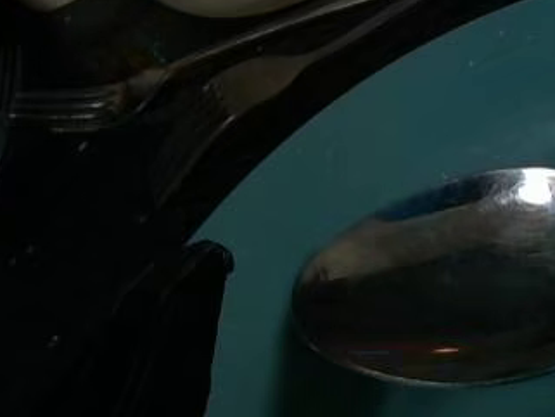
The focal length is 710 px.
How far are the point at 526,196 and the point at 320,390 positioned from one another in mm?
52

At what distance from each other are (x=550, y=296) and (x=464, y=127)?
5.2cm

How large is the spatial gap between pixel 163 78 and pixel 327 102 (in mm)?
79

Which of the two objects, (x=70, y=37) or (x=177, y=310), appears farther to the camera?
(x=70, y=37)

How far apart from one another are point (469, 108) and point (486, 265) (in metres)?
0.046

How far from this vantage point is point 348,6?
0.721 ft

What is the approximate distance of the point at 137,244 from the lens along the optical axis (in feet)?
0.658

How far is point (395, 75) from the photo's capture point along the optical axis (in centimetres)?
15.9

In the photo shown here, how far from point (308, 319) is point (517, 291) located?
0.040m

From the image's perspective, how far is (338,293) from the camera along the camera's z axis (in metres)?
0.131

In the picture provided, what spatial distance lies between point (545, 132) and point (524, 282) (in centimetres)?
4.4

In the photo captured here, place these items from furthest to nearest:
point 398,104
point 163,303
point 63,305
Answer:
1. point 63,305
2. point 398,104
3. point 163,303

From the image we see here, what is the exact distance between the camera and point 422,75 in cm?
15.7

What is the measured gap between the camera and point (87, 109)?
0.856 ft

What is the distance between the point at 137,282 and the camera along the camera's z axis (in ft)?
0.324

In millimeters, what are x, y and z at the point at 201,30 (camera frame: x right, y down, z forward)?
(-28, -65, 256)

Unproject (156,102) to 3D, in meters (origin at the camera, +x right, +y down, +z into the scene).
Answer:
(-0.040, -0.036, 0.241)

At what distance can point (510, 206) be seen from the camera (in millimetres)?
122

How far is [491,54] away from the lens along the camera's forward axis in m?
0.150

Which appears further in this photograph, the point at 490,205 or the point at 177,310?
the point at 490,205

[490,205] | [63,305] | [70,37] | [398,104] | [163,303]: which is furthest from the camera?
[70,37]

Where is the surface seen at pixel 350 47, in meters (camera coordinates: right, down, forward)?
(0.022, -0.048, 0.205)

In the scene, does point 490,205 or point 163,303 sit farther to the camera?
point 490,205
